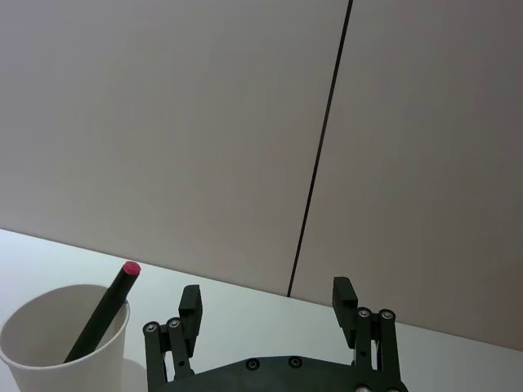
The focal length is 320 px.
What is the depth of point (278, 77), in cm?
34.8
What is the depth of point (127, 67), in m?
0.374
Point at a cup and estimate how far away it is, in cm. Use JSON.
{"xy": [41, 332], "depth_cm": 26.2}
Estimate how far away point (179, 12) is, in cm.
34.2
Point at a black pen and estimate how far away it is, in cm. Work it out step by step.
Position in the image: (113, 298)
Edges: (94, 309), (112, 319)
Size in pixels = sqrt((112 - 94)**2 + (319 - 309)**2) = 21 px
Real size ~ 1.6 cm
Distance = focal length * real size / size in pixels = 320 * 1.6 / 21 = 24.4 cm
